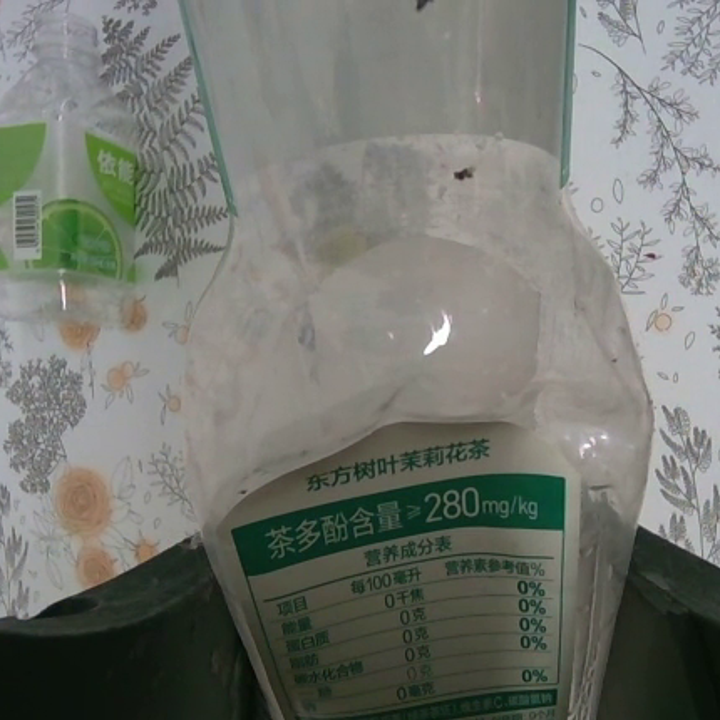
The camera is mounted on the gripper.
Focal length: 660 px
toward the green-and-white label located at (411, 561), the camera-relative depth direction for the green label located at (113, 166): closer
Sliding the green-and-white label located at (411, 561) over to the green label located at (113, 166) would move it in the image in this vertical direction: up.
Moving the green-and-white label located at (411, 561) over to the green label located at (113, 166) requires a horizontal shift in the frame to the left.
